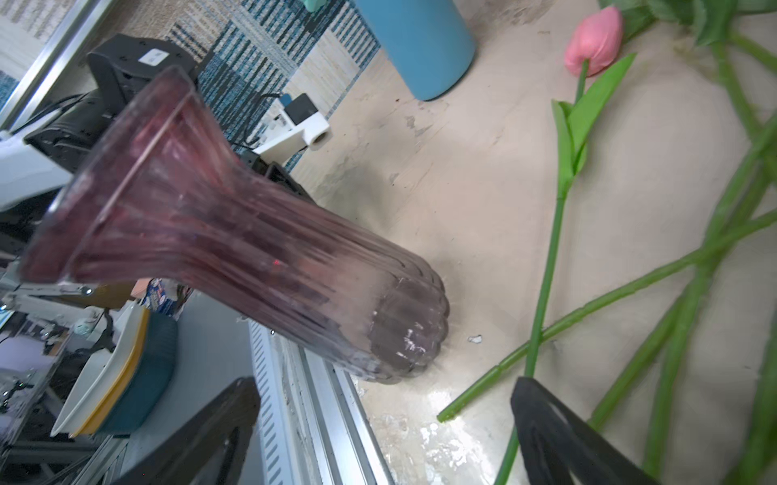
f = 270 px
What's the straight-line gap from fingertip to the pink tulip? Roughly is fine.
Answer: about 281mm
